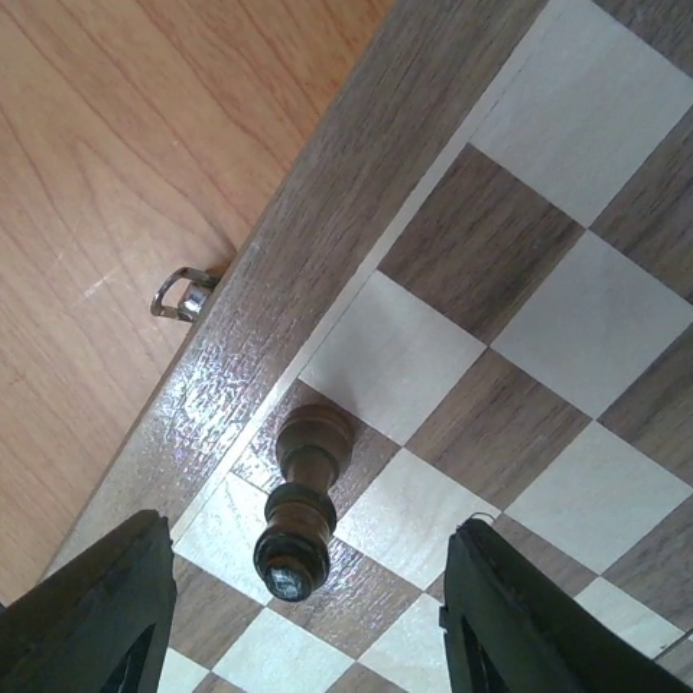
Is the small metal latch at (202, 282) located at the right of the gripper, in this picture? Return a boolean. False
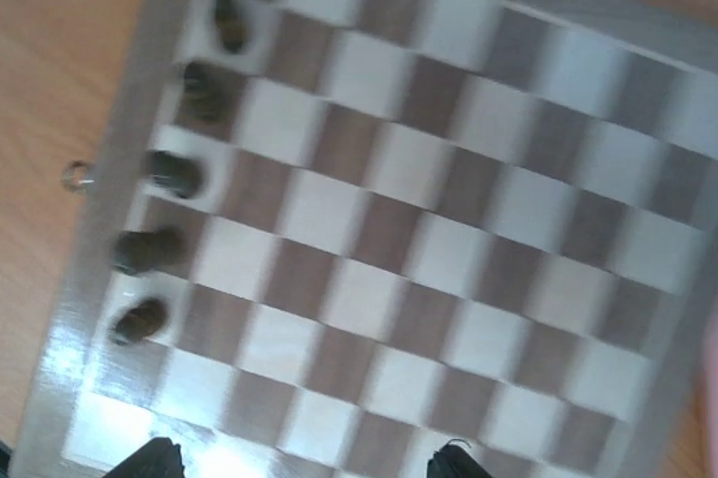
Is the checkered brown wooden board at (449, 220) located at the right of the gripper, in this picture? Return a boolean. True
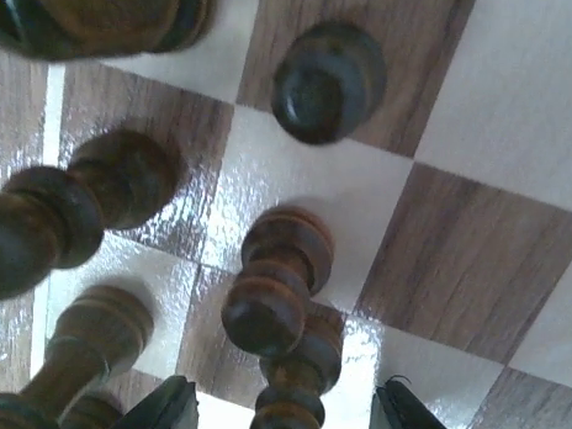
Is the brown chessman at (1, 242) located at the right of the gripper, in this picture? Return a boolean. False
